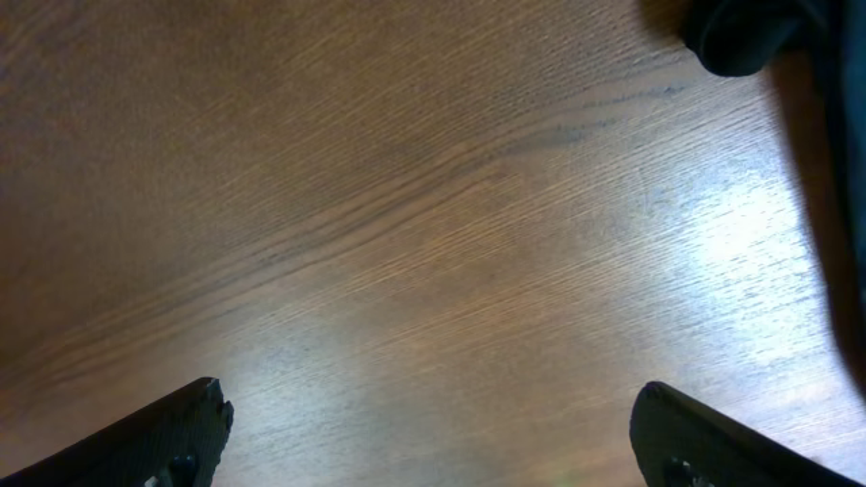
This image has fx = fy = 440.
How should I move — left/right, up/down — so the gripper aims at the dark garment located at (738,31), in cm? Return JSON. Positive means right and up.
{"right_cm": 12.9, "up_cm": 7.6}
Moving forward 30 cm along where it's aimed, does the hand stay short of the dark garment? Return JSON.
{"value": false}
